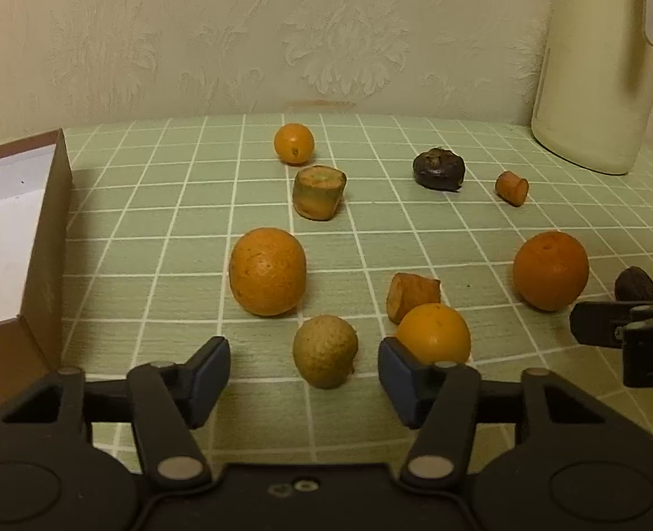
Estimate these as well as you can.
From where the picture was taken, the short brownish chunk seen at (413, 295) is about 187 mm away.
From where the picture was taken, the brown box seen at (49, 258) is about 180 mm away.
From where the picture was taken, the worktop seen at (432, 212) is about 281 mm away.
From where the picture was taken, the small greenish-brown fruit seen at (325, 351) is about 156 mm away.
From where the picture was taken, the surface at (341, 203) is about 283 mm away.
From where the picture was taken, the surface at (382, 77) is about 426 mm away.
